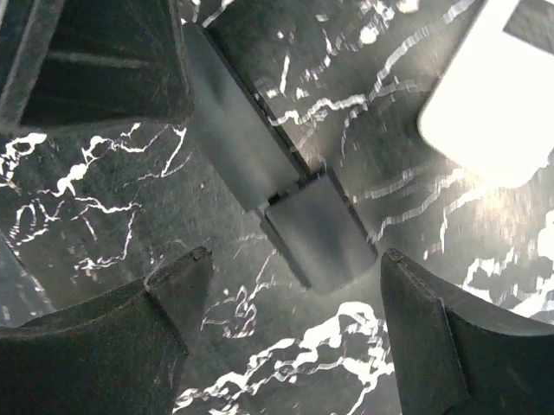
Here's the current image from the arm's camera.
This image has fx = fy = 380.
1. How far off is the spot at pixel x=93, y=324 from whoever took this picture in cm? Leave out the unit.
7.6
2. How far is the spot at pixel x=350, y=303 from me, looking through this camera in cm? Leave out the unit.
21.3
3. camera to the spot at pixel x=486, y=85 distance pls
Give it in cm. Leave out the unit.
14.7
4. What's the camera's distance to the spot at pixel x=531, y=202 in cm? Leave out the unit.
16.8
